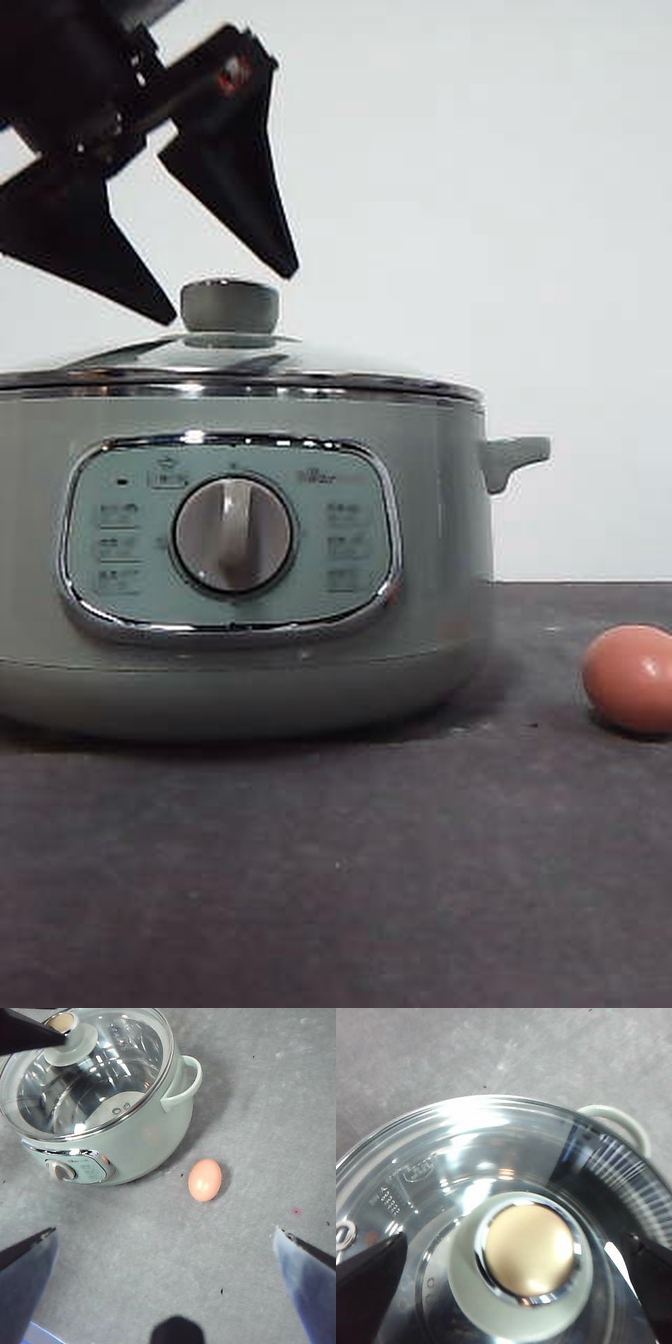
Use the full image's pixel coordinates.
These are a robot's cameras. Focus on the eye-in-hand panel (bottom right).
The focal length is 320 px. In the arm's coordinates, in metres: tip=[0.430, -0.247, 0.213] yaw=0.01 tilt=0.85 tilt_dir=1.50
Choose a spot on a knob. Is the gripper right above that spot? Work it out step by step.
Knob: pixel (524, 1268)
Spot straight below the gripper: (513, 1242)
Offset right in the picture ≈ 0.005 m
Offset up in the picture ≈ -0.010 m
Picture right, in the arm's axes = (cos(yaw), sin(yaw)) = (cos(0.01), sin(0.01)) = (1.000, 0.010)
Picture up, in the arm's axes = (-sin(yaw), cos(yaw)) = (-0.010, 1.000)
Move = offset right × picture right + offset up × picture up = 0.005 × (1.000, 0.010) + (-0.010) × (-0.010, 1.000) = (0.005, -0.010) m
Goal = tip + move = (0.430, -0.247) + (0.005, -0.010) = (0.435, -0.257) m
Length of the move = √(0.005² + (-0.010)²) = 0.011 m
Lined up (within 0.02 m)? 0.011 < 0.02, so yes
